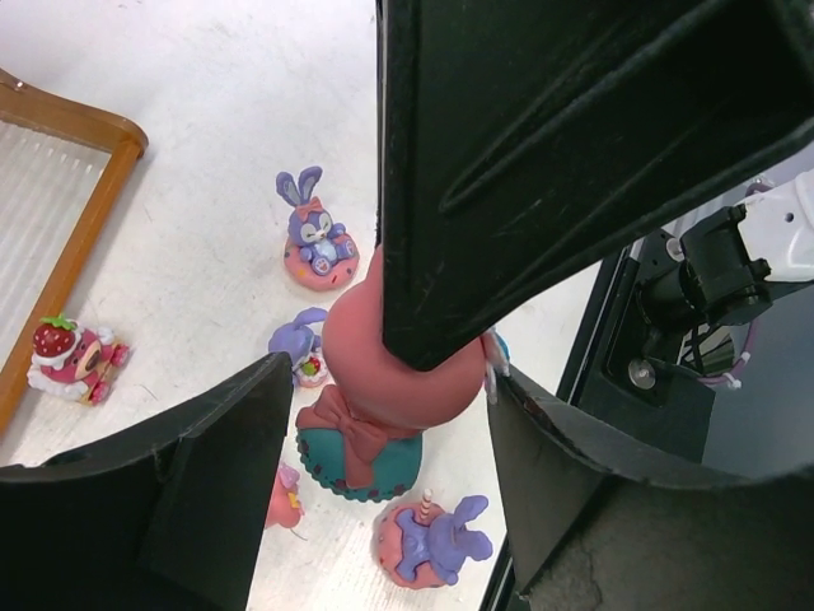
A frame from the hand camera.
1. In a selfie-style mirrored version of this photo, is the pink figurine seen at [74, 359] on the right side?
Yes
2. If someone accidentally deleted half the image and the strawberry hat vanished, which half went, right or left?
Left
3. With columns numbered from the left edge, is the column shift that would bring the strawberry hat to the centre negative or positive?
Positive
4. Hit the pink figurine sideways toward the farthest side edge of the frame. Which way is that, right or left?
Right
